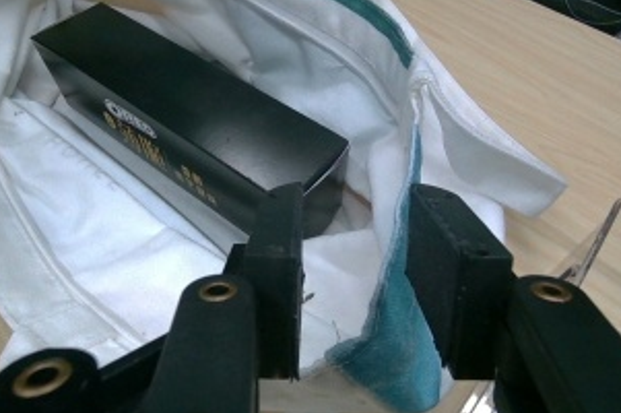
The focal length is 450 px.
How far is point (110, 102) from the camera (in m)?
0.24
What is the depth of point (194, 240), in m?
0.22
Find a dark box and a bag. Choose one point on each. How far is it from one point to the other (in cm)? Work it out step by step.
Dark box: at (232, 145), depth: about 20.8 cm
Bag: at (85, 252), depth: about 21.4 cm
Offset across the image: about 8.8 cm
Depth offset = 21.4 - 20.8 = 0.6 cm
Total distance = sqrt(offset across the image^2 + depth offset^2) = sqrt(8.8^2 + 0.6^2) = 8.8 cm
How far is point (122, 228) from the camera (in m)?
0.22
